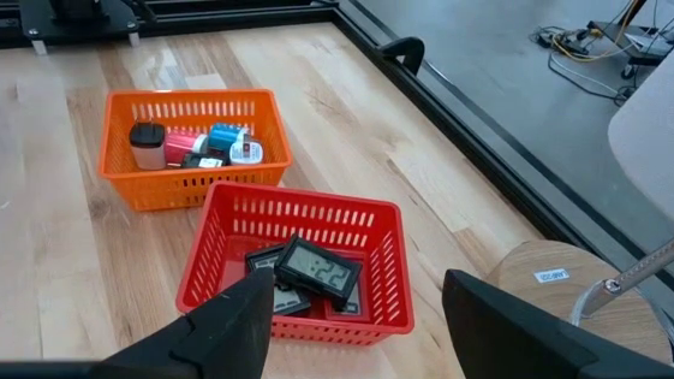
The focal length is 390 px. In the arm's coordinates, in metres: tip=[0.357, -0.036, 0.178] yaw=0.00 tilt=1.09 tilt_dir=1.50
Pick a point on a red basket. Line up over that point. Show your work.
Red basket: at (299, 205)
Going straight down, the gripper lands: below the picture
Offset right in the picture ~ -0.010 m
Offset up in the picture ~ 0.162 m
Picture right, in the arm's axes = (cos(yaw), sin(yaw)) = (cos(0.00), sin(0.00)) = (1.000, 0.000)
Picture up, in the arm's axes = (-sin(yaw), cos(yaw)) = (0.000, 1.000)
Move = offset right * picture right + offset up * picture up = -0.010 * (1.000, 0.000) + 0.162 * (0.000, 1.000) = (-0.010, 0.162) m
New position = tip + move = (0.357, -0.036) + (-0.010, 0.162) = (0.347, 0.126) m
Length of the move = sqrt((-0.010)**2 + 0.162**2) = 0.162 m
Lined up already (within 0.02 m)? 0.162 >= 0.02, so no
